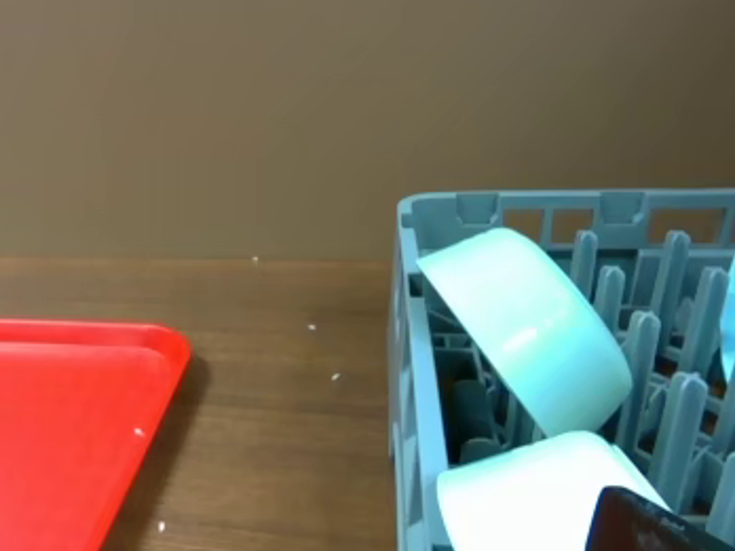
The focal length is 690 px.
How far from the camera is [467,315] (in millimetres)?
301

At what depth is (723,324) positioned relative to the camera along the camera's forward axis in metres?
0.429

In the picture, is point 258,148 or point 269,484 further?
point 258,148

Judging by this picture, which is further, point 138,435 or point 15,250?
point 15,250

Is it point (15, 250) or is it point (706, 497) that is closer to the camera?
point (706, 497)

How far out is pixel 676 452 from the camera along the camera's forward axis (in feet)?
1.048

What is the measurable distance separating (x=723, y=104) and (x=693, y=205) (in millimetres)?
148

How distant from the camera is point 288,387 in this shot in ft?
1.511

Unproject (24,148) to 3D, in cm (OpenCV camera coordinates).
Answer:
(-32.8, -12.2, 61.2)

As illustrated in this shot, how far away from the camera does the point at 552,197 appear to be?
0.496m

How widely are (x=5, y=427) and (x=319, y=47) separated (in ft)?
1.252

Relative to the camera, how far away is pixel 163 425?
1.380ft

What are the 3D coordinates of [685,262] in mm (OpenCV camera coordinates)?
(196, -8, 464)

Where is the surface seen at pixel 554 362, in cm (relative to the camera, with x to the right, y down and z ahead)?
(7.5, 3.6, 29.9)

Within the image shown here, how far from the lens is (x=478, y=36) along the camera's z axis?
1.858 feet

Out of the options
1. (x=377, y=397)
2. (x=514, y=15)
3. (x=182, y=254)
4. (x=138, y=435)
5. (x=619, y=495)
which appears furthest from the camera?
(x=182, y=254)

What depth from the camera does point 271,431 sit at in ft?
1.371

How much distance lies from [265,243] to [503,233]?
1.135 ft

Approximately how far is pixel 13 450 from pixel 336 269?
325mm

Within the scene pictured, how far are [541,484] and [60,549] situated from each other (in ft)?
0.800

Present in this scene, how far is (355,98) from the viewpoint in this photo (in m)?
0.588

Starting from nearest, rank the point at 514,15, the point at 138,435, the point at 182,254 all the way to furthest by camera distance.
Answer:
the point at 138,435 → the point at 514,15 → the point at 182,254

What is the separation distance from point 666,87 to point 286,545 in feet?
1.515
